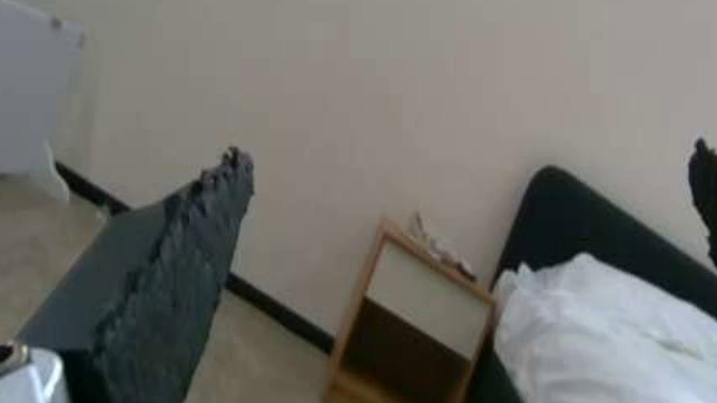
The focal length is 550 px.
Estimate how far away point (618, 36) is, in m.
2.001
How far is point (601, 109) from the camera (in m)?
2.009
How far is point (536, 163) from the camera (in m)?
1.999
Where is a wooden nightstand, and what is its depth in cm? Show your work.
Position in the image: (409, 344)
Edge pixels: (347, 318), (474, 366)
Apparent span = √((474 - 347)² + (366 - 318)²) = 136 px
True span ≈ 40.6 cm
Distance = focal length · true span / apparent span = 550 · 40.6 / 136 = 164.2 cm
